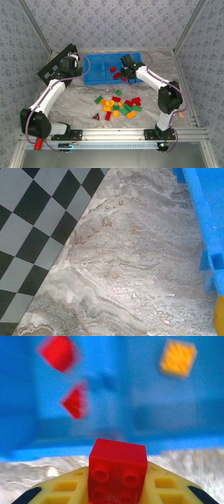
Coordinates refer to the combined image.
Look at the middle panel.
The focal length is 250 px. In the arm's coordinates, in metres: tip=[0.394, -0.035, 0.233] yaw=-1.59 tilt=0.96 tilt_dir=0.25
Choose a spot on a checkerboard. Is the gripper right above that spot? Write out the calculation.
Checkerboard: pixel (24, 204)
Going straight down, the gripper lands at: (157, 331)
Gap right in the picture ≈ -0.106 m
Gap up in the picture ≈ 0.118 m
Picture right, in the arm's axes = (cos(yaw), sin(yaw)) = (cos(-1.59), sin(-1.59)) = (-0.019, -1.000)
Picture up, in the arm's axes = (-sin(yaw), cos(yaw)) = (1.000, -0.019)
Move = gap right × picture right + gap up × picture up = -0.106 × (-0.019, -1.000) + 0.118 × (1.000, -0.019) = (0.120, 0.104) m
Target = tip + move = (0.394, -0.035) + (0.120, 0.104) = (0.514, 0.069) m
Distance to move = √(0.120² + 0.104²) = 0.159 m
Lined up (within 0.02 m)? 0.159 ≥ 0.02, so no
